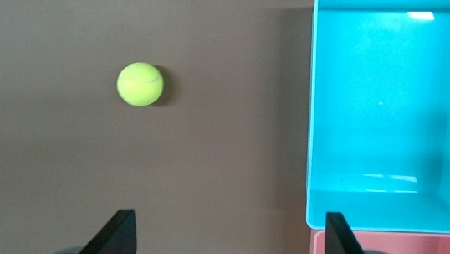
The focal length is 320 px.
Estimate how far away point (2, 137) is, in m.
0.558
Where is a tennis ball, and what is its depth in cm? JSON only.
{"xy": [140, 84], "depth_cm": 47.8}
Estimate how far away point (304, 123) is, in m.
0.529
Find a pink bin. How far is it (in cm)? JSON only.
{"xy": [420, 252], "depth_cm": 55.5}
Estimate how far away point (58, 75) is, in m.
0.535
